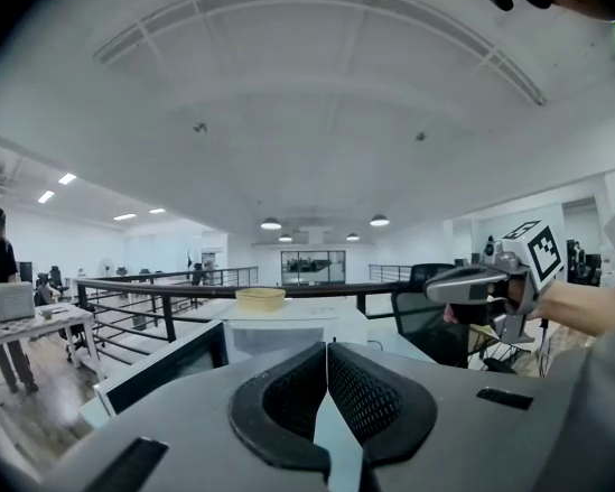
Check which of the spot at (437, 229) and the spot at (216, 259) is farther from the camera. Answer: the spot at (216, 259)
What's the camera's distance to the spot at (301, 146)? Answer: 2.86m
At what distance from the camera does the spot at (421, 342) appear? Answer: 0.79m
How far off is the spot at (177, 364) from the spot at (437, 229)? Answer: 5.59m
